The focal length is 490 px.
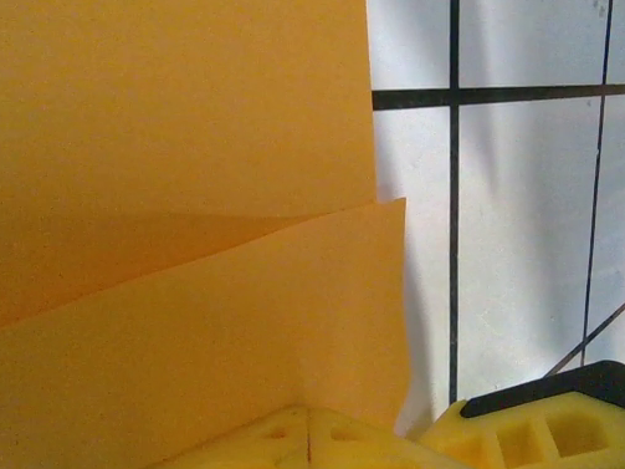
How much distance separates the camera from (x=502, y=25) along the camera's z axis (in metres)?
0.13

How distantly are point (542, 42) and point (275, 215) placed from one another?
10.8 centimetres

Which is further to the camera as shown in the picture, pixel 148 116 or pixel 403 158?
pixel 403 158

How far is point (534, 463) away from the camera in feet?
0.32

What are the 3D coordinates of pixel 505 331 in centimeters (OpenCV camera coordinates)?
(5.9, 3.0, 15.2)

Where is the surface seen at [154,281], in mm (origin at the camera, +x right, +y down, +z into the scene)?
(-22, 7, 69)

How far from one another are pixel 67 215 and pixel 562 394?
0.11 m

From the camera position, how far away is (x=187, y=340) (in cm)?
7.3

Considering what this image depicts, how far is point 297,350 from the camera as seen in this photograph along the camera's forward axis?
88 millimetres

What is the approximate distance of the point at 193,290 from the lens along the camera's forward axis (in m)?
0.07

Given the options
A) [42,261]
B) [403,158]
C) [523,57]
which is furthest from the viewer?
[523,57]

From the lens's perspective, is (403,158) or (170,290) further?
(403,158)

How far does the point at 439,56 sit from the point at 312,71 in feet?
0.13

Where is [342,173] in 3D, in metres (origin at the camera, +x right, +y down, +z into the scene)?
(0.005, -0.011, 0.093)

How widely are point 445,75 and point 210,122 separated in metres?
0.06

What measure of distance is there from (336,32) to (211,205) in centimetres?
3.9

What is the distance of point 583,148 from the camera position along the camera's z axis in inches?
6.94

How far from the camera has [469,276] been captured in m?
0.13

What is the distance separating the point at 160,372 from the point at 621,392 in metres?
0.10

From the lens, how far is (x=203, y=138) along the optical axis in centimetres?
7.2

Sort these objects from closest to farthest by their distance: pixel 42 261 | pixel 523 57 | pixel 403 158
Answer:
1. pixel 42 261
2. pixel 403 158
3. pixel 523 57

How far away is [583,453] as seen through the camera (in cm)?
9.6
